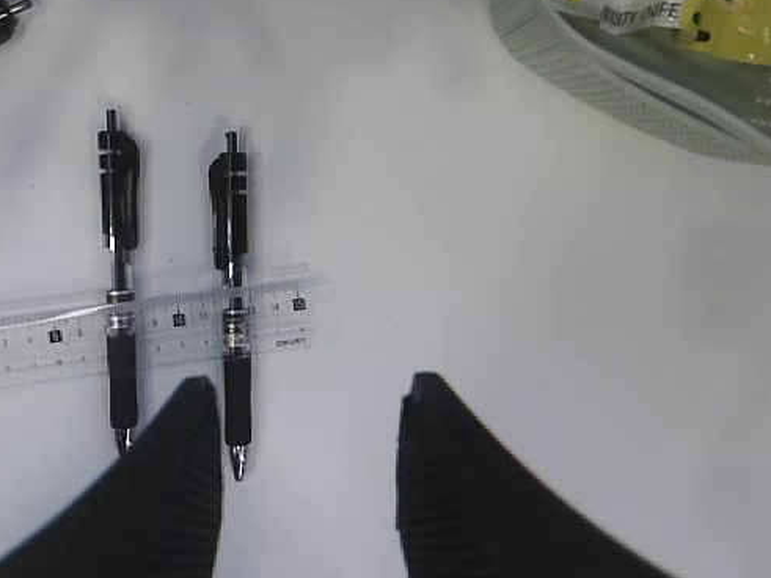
Relative move from jaws to the basket at 592,63, in m? A rough figure will do.
0.10 m to the right, 0.02 m up and 0.15 m forward
What's the lateral misalignment of the ruler at 115,332 relative to the jaws, in m? A rough figure will do.
0.08 m to the left
Along the approach direction, how far is the ruler at 115,332 past the fingertips, in m? A rough figure will do.
0.18 m
